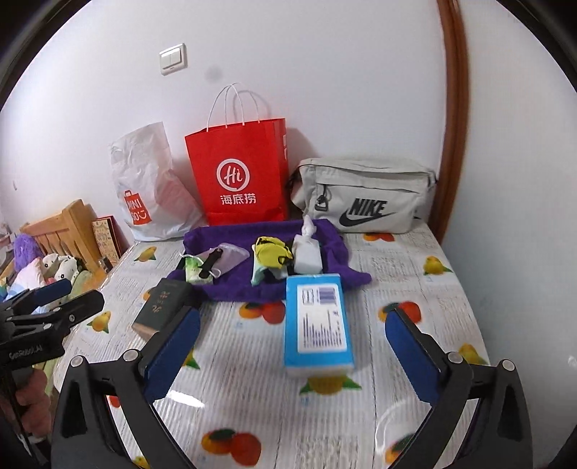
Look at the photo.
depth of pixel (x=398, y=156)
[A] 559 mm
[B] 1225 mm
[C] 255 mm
A
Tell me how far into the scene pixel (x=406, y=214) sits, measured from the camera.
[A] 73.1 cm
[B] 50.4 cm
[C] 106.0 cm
B
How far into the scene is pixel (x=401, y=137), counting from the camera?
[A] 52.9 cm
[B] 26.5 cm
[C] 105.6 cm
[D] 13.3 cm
A
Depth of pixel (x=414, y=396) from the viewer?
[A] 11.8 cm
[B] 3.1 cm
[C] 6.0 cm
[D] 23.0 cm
D
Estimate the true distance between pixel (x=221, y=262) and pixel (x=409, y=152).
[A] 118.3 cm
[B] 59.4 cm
B
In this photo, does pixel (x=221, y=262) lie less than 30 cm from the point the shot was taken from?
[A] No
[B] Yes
A
